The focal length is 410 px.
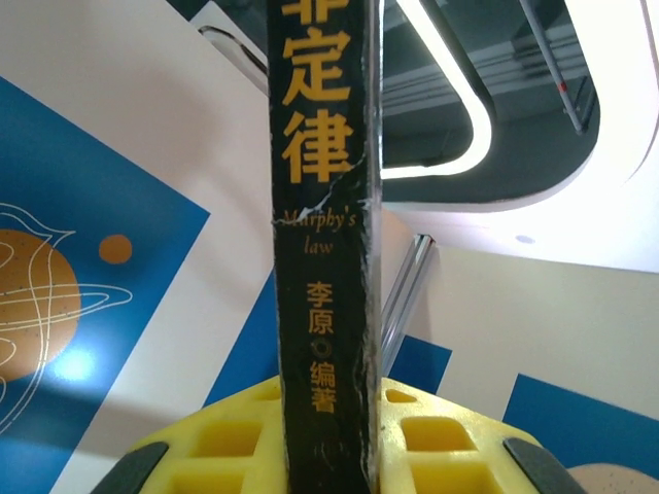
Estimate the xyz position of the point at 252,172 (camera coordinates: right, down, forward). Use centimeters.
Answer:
(-10.8, -10.3, 56.6)

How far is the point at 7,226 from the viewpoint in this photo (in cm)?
39.7

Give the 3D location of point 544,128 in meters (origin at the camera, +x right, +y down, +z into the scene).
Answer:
(1.310, -0.724, 2.459)

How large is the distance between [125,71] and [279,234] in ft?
1.62

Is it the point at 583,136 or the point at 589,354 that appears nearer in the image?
the point at 589,354

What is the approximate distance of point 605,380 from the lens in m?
0.52

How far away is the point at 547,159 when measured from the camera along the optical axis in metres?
2.43

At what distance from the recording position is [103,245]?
453mm

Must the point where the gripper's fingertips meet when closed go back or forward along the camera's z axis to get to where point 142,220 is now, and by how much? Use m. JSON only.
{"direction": "forward", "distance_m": 0.384}

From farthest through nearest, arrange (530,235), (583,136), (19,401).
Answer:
(530,235)
(583,136)
(19,401)

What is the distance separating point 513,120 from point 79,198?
2.68m

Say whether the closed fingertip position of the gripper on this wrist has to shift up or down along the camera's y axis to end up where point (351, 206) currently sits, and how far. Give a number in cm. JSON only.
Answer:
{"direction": "up", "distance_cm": 4.0}

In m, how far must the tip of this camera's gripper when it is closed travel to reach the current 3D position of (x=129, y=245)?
0.45

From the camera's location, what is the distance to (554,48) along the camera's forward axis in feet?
6.05

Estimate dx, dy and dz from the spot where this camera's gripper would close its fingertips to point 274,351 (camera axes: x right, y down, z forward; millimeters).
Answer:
(-86, 125, 521)

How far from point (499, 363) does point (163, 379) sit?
1.576 ft

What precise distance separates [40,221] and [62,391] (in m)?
0.19

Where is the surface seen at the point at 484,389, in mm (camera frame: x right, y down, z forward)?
(233, 216, 609)

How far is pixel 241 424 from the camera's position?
7.1 centimetres

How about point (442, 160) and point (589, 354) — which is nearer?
point (589, 354)

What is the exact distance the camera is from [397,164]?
3.11 m

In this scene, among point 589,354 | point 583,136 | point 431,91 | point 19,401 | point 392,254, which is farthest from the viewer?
point 431,91

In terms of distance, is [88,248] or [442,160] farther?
[442,160]

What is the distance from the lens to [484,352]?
0.64 m

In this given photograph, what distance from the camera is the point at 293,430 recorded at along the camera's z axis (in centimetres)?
5.8

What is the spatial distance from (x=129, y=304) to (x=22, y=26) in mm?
301

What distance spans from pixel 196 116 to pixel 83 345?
0.30 meters
